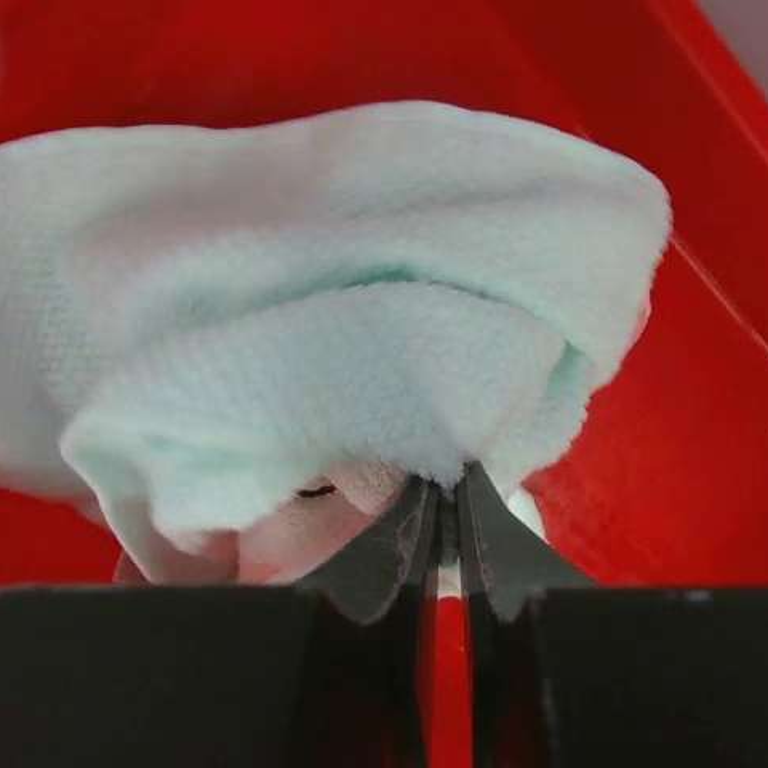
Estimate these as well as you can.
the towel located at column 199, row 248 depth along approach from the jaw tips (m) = 0.044
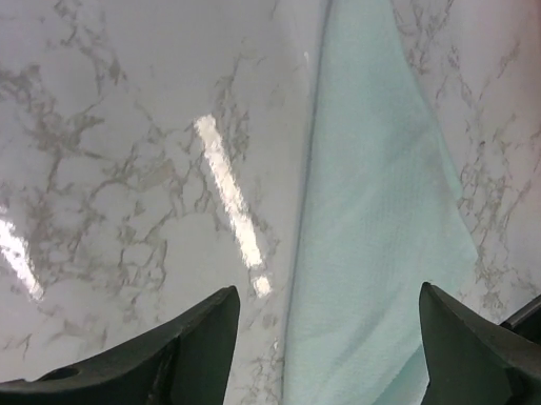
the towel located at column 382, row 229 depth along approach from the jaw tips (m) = 0.149
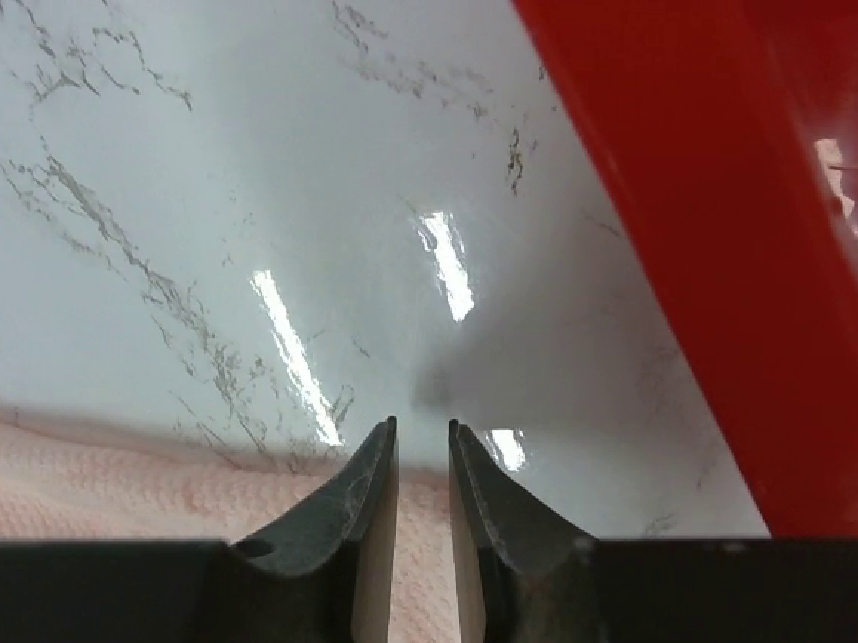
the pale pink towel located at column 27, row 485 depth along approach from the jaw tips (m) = 0.032
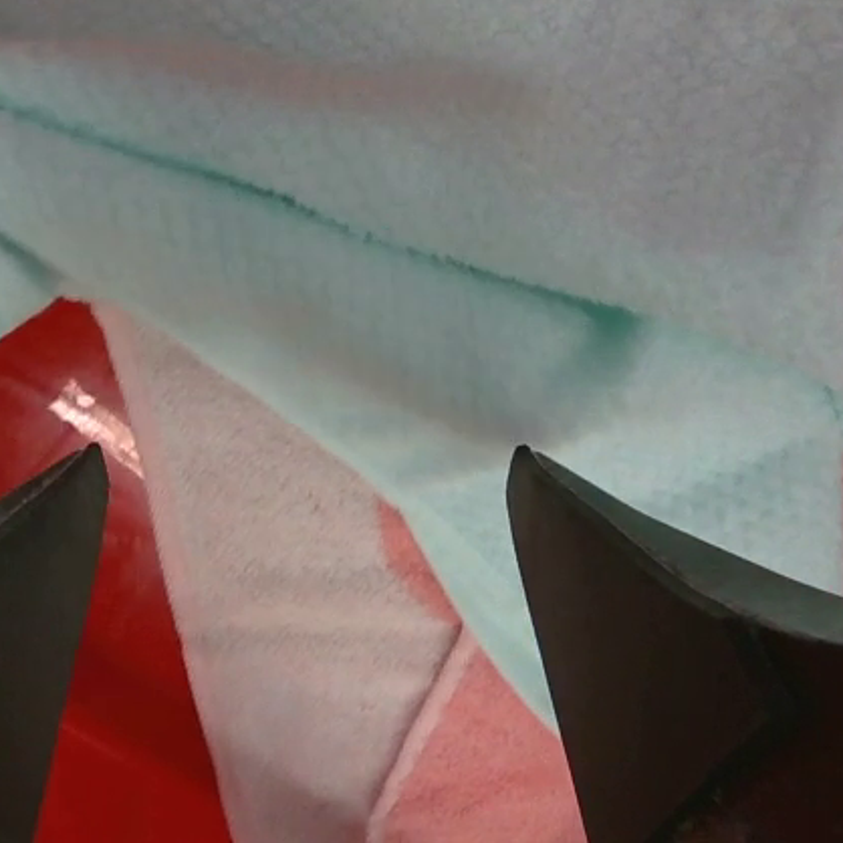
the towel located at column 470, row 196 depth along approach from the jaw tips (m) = 0.033
